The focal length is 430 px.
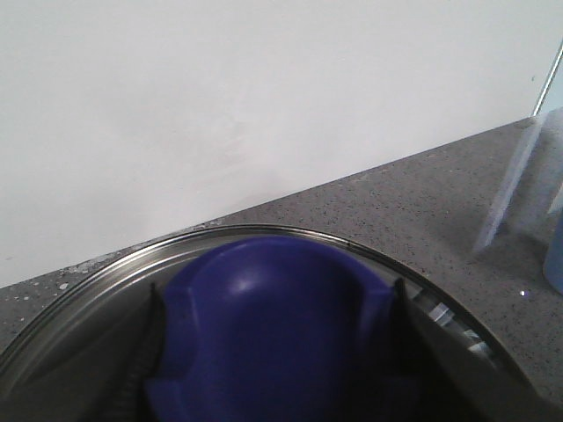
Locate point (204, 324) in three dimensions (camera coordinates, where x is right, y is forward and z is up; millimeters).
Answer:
(-19, 104, -31)

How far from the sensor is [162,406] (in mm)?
83

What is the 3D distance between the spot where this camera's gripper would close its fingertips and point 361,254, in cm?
7.9

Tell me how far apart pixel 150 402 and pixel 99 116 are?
10.60 inches

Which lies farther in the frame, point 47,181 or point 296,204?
point 296,204

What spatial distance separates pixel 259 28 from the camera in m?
0.346

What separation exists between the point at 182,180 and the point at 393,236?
0.682 ft

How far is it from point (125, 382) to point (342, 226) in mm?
359

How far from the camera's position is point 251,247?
11.9cm

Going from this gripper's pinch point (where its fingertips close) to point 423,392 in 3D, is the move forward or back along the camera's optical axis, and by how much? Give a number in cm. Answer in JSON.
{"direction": "back", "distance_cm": 2.6}

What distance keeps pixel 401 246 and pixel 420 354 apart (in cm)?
33.3

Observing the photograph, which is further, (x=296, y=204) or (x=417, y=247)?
(x=296, y=204)

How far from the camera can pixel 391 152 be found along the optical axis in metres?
0.530

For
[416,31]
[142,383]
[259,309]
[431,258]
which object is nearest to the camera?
[142,383]

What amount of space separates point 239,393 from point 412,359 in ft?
0.129

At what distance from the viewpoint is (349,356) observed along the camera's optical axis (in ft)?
0.349

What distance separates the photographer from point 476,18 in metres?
0.483

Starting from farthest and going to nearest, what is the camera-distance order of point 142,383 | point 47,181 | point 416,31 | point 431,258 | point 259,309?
point 416,31 → point 431,258 → point 47,181 → point 259,309 → point 142,383

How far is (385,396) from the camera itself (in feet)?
0.324

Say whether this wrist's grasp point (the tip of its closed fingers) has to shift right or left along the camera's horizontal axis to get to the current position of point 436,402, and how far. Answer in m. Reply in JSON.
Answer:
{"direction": "right", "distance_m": 0.030}

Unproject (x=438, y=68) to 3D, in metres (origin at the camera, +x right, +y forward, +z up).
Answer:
(0.176, 0.491, 0.141)

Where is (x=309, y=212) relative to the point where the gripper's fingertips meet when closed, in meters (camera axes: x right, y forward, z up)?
(0.028, 0.322, 0.014)

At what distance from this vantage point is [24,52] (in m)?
0.268

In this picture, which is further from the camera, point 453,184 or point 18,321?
point 453,184

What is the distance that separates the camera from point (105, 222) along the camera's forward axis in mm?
362

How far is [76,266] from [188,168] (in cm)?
12.3

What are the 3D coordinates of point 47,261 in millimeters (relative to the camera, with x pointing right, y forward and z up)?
(-189, 352, -55)
